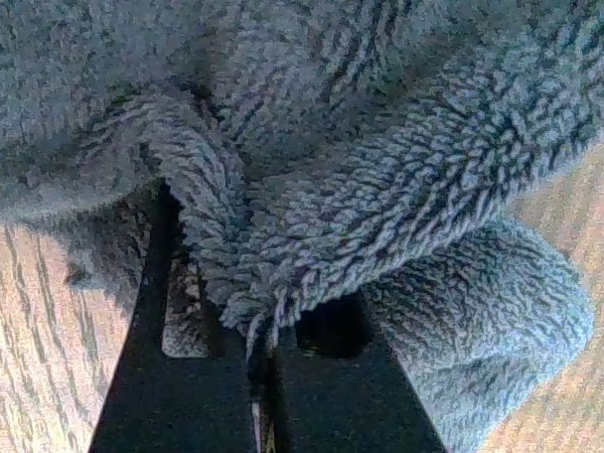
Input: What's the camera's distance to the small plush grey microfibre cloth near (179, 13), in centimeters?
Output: 11.0
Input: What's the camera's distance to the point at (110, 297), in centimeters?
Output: 13.9
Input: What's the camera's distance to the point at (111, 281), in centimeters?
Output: 13.4
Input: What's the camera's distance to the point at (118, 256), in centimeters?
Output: 13.0
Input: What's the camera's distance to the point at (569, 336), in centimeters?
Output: 14.5
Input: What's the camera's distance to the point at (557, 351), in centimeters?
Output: 14.7
